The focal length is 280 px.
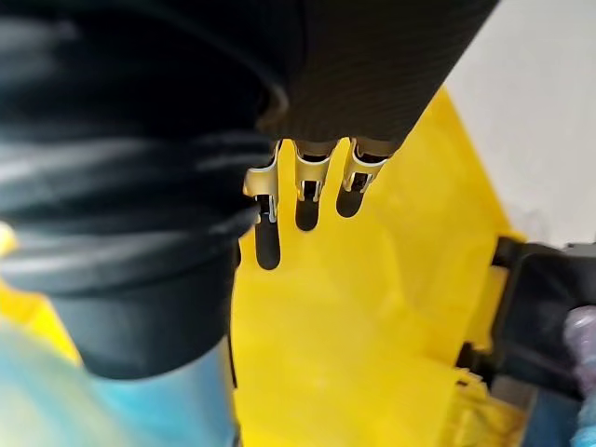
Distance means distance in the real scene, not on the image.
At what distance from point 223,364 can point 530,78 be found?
43.8cm

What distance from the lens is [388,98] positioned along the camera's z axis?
68 millimetres

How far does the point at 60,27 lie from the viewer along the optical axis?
33mm

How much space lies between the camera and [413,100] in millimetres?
70

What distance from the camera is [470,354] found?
270 mm

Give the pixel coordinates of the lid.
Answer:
(372, 306)

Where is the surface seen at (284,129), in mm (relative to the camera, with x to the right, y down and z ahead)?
(-1, -28, 75)

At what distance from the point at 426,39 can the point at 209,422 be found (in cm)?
9.0

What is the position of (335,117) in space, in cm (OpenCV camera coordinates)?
(1.2, -3.0, 7.2)

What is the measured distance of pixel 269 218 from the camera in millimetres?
146

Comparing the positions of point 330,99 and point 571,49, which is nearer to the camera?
point 330,99

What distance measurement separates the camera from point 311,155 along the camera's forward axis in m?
0.114

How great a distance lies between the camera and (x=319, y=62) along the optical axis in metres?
0.055

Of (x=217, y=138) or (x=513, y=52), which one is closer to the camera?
(x=217, y=138)

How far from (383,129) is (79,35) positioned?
0.070 metres

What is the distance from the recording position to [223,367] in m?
0.062

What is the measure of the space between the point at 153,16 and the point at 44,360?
0.607ft
